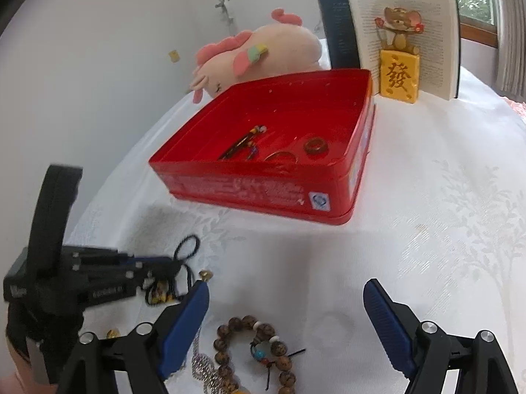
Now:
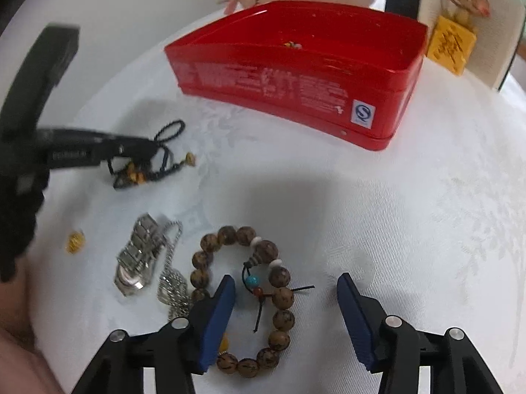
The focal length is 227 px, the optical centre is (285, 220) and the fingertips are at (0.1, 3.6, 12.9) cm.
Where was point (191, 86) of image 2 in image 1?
[180, 193]
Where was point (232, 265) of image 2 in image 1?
[243, 345]
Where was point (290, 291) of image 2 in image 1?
[288, 357]
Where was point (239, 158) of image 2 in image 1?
[233, 259]
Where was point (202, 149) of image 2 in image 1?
[203, 254]
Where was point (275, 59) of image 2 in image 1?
[240, 172]
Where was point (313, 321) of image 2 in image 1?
[310, 375]
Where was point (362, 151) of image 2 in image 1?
[329, 228]
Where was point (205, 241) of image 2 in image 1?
[220, 331]
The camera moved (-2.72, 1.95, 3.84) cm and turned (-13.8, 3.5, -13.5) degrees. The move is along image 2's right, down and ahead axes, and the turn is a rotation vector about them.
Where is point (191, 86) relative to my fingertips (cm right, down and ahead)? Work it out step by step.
Match in image 1: (180, 193)
Lens distortion: too large to triangulate
Depth by eye ~ 20.3 cm
Right of the camera ~ -10.4 cm
Down from the camera ~ -14.9 cm
Offset = (right, down, depth) - fingertips = (-10.4, -14.9, 20.3) - (0.1, 3.6, 12.9) = (-10.5, -18.5, 7.4) cm
Is that point where the fingertips would close? no
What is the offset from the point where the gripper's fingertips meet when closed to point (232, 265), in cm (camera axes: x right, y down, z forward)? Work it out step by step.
Match in image 1: (243, 345)
Lens distortion: too large to triangulate
Depth by eye ~ 12.9 cm
Right of the camera = (x - centre x) * depth / focal length = (232 - 285) * 12.9 / 227 = -3.0 cm
Down from the camera = (y - centre y) * depth / focal length = (265 - 220) * 12.9 / 227 = 2.6 cm
Offset = (right, down, depth) - fingertips = (-3.0, 2.6, 12.9) - (0.1, 3.6, 12.9) = (-3.1, -1.0, 0.0) cm
Is that point where the fingertips would close? maybe
